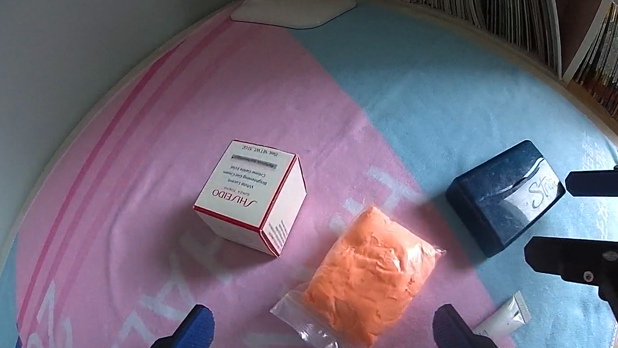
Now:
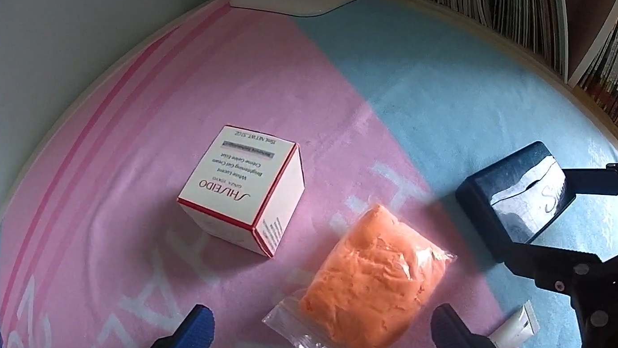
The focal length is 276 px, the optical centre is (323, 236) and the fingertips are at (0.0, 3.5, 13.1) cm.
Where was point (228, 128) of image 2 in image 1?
[235, 143]
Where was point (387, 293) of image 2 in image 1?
[380, 285]
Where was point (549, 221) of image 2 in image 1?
[537, 215]
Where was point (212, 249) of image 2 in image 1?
[225, 250]
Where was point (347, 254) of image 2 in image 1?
[343, 251]
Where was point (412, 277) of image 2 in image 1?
[403, 270]
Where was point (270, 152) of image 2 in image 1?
[274, 163]
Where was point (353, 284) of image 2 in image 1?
[350, 277]
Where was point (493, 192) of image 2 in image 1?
[480, 191]
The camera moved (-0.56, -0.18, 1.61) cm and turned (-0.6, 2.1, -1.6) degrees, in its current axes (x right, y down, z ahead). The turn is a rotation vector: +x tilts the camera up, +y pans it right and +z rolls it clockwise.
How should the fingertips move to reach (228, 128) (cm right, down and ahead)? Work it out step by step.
Same point in image 1: (235, 143)
Lens distortion: too large to triangulate
Depth ≈ 11.8 cm
Right of the camera ≈ -4.5 cm
Down from the camera ≈ -5.1 cm
Offset = (right, down, depth) − fingertips = (-4.5, -5.1, 11.8) − (0.0, 3.5, 13.1) = (-4.5, -8.6, -1.3) cm
Between the fingers? no
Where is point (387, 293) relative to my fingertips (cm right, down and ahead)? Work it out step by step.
Same point in image 1: (380, 285)
Lens distortion: small
With the camera's turn undone = (380, 285) rotated by (0.6, -2.1, 1.6) degrees = (368, 283)
Parallax in x = 368 − 387 = -19 px
Pixels from centre = 368 − 323 = 45 px
Depth = (focal length × move right − pixels from centre × move ahead) / parallax = (276 × (-0.56) − 45 × 1.61) / (-19) = (-154.56 − 72.45) / (-19) = -227.01 / (-19) = 11.9 cm
Right of the camera ≈ 2.9 cm
Down from the camera ≈ 2.6 cm
Offset = (right, down, depth) − fingertips = (2.9, 2.6, 11.9) − (0.0, 3.5, 13.1) = (2.9, -0.9, -1.2) cm
Between the fingers? maybe
